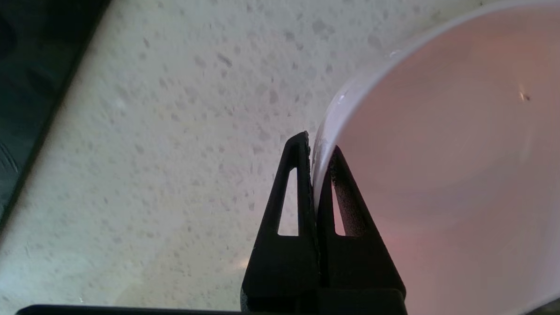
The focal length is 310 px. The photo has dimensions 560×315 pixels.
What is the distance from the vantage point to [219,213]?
0.16 meters

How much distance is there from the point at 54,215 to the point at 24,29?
0.09 m

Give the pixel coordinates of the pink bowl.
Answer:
(446, 173)

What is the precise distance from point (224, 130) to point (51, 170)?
0.283ft

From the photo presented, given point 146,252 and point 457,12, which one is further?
point 146,252

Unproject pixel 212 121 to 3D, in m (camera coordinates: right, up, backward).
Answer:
(-0.030, 0.016, -0.135)

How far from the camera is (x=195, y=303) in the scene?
187 millimetres

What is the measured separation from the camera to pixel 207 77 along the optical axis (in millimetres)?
126

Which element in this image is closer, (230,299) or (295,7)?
(295,7)

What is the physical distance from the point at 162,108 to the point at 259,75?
4.5 cm

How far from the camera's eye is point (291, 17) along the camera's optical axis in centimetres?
11.6

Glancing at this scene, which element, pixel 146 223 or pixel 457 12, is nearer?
pixel 457 12

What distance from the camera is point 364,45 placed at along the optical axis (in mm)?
122

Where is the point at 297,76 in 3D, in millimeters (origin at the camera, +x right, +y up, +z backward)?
(7, 34, -127)

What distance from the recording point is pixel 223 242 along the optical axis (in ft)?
0.54

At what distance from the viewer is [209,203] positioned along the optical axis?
0.15 m

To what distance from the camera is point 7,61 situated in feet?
0.39

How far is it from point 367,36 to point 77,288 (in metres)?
0.20
